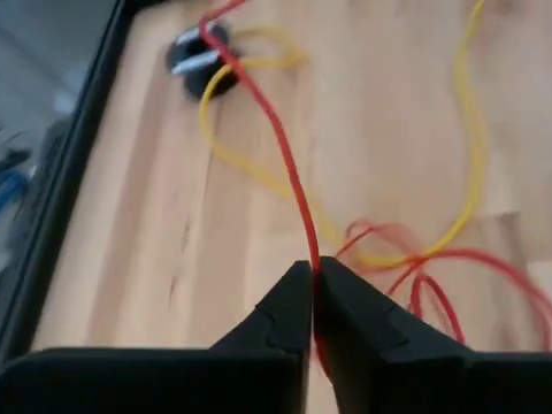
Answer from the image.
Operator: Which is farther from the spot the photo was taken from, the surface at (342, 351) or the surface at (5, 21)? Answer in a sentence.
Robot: Of the surface at (342, 351) and the surface at (5, 21), the one with the larger depth is the surface at (5, 21).
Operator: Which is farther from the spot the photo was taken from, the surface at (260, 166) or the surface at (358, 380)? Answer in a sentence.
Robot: Of the surface at (260, 166) and the surface at (358, 380), the one with the larger depth is the surface at (260, 166).
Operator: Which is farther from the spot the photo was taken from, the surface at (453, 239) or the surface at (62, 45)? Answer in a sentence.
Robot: Of the surface at (453, 239) and the surface at (62, 45), the one with the larger depth is the surface at (62, 45).
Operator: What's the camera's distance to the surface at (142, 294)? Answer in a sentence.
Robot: From the viewpoint of this photo, the surface at (142, 294) is 0.285 meters away.
